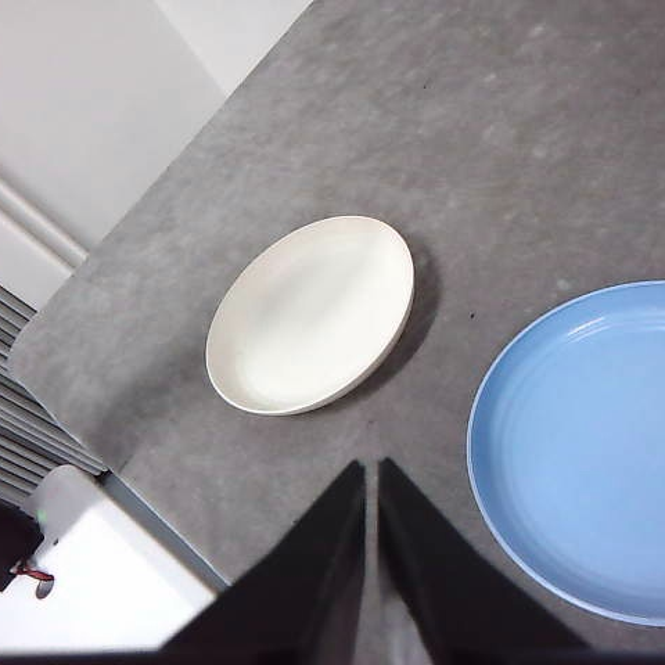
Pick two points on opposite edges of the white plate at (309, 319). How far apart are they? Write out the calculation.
True size ≈ 19.3 cm
Opposite edges: (227, 400), (395, 232)
Size in pixels = √((395 - 227)² + (400 - 232)²) = 238 px
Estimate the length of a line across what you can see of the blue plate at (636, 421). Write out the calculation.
True size ≈ 19.6 cm
Opposite edges: (634, 283), (634, 622)
Size in pixels = 622 - 283 = 339 px
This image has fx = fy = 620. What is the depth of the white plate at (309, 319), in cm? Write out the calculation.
Distance = focal length × true size / size in pixels = 620 × 19.3 / 238 = 50.3 cm
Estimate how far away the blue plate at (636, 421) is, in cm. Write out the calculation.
Distance = focal length × true size / size in pixels = 620 × 19.6 / 339 = 35.8 cm
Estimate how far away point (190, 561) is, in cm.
46.1
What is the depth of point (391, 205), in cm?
58.2
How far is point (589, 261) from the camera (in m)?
0.443
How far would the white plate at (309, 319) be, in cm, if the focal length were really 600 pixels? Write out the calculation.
Distance = focal length × true size / size in pixels = 600 × 19.3 / 238 = 48.7 cm
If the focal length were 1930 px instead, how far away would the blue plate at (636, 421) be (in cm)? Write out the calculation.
Distance = focal length × true size / size in pixels = 1930 × 19.6 / 339 = 111.6 cm
